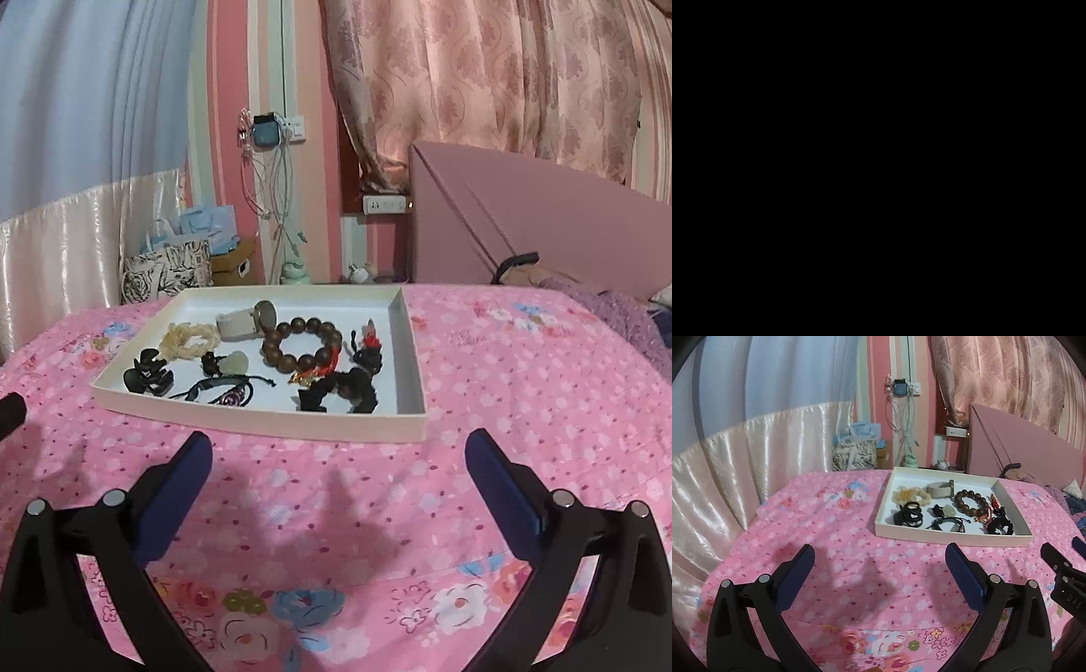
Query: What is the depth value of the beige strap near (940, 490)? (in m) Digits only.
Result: 0.348
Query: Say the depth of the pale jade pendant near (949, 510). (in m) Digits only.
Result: 0.315
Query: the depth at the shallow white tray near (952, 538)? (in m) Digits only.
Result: 0.244
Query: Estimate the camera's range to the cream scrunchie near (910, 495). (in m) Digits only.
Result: 0.351
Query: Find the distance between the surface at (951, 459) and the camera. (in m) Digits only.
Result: 1.065
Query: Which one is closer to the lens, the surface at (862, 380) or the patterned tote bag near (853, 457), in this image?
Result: patterned tote bag near (853, 457)
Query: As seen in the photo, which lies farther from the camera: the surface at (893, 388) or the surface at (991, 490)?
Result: surface at (893, 388)
